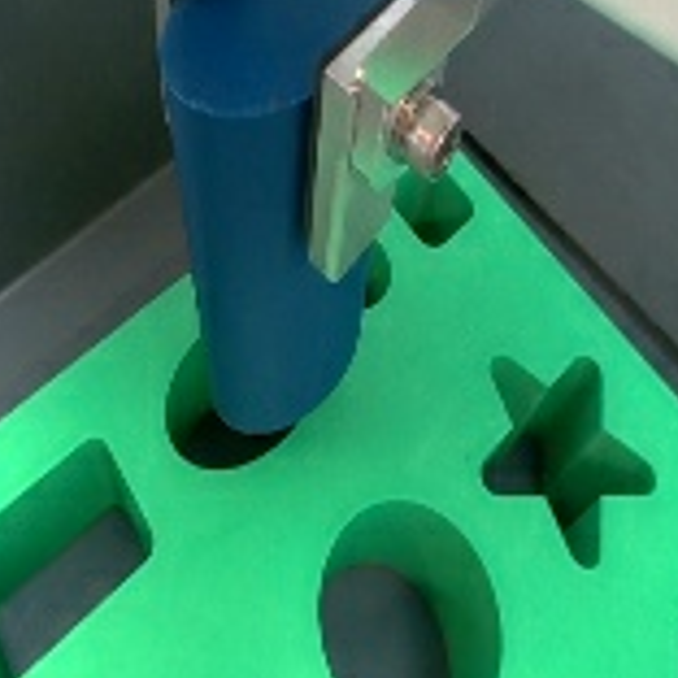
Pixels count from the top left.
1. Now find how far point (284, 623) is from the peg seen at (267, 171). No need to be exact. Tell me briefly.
distance from the peg seen at (267, 171) to point (284, 623) is roughly 4 in
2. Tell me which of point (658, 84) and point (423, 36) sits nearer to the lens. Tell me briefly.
Of point (423, 36) and point (658, 84), the one nearer the lens is point (423, 36).
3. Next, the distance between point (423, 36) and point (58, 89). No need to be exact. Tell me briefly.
Measured in 3D, the distance from point (423, 36) to point (58, 89) is 8 in.
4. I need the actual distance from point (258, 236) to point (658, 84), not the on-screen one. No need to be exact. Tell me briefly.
The direct distance between point (258, 236) and point (658, 84) works out to 9 in.
